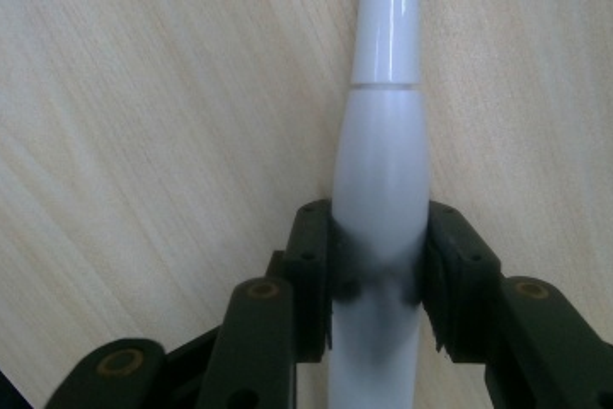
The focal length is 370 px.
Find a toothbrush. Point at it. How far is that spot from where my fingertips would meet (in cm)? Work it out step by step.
Where the fingertips would meet: pixel (369, 225), depth: about 11.2 cm
Toothbrush: pixel (378, 210), depth: about 8.0 cm
Ahead = object depth - fingertip depth = 8.0 - 11.2 = -3.2 cm
Right of the fingertips: about 0.0 cm
Down from the fingertips: about -0.5 cm
Straight-line distance = sqrt(ahead^2 + right^2 + down^2) = sqrt((-3.2)^2 + 0.0^2 + (-0.5)^2) = 3.2 cm
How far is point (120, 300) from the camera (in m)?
0.121
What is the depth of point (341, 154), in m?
0.083
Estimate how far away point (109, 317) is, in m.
0.123
